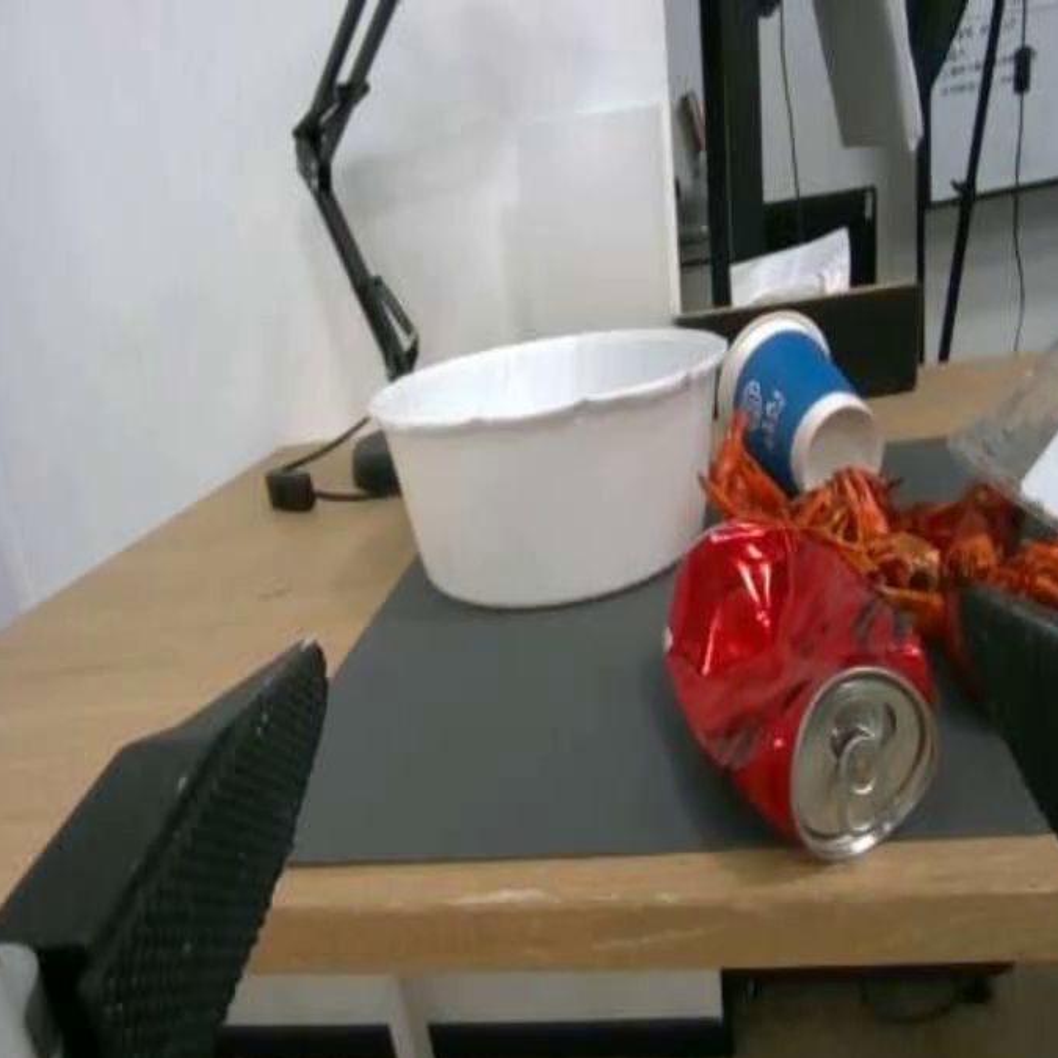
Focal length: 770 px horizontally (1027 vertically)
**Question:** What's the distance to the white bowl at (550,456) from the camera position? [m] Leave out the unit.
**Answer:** 0.396

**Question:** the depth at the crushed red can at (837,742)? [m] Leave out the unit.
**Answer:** 0.239

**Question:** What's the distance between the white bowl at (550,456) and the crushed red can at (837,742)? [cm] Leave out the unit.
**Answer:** 20.1

